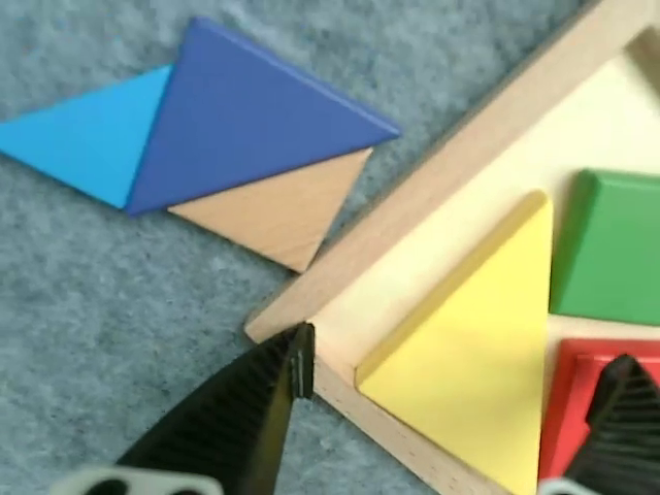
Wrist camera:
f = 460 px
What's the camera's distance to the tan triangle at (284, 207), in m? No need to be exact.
0.10 m
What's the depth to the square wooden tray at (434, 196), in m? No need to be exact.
0.10 m
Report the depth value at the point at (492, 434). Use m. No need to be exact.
0.13 m
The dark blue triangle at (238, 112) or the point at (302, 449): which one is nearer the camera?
the dark blue triangle at (238, 112)
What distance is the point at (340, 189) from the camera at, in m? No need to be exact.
0.10 m
